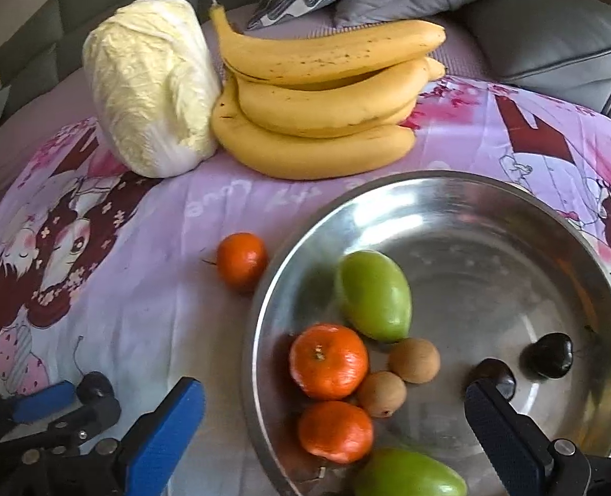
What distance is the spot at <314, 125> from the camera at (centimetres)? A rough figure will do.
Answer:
22 cm
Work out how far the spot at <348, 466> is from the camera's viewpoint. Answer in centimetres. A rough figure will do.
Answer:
13 cm
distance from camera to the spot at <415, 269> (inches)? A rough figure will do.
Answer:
8 in
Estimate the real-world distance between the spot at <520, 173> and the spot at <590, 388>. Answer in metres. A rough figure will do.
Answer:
0.19 m
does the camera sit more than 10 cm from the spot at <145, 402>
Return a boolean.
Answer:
true
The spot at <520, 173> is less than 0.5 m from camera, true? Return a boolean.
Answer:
true
